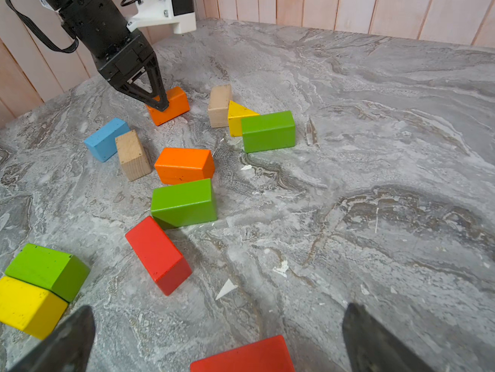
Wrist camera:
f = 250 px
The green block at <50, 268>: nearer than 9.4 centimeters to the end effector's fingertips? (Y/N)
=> N.
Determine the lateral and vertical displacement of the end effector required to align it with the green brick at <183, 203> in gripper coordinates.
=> 3.7 centimeters left, 4.2 centimeters down.
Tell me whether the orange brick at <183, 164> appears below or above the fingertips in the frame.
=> Above.
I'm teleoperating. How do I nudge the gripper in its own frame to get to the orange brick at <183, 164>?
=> 4.2 centimeters left, 2.6 centimeters down, 18.8 centimeters forward.
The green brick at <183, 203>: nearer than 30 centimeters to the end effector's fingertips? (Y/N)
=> Y.
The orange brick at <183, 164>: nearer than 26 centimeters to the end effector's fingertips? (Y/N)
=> Y.
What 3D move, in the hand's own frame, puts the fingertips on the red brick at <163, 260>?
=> 4.7 centimeters left, 6.1 centimeters down, 9.1 centimeters forward.
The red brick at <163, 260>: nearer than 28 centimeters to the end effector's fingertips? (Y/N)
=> Y.
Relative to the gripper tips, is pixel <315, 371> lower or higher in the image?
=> Lower.
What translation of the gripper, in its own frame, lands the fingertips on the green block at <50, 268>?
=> 14.9 centimeters left, 7.8 centimeters down, 9.9 centimeters forward.
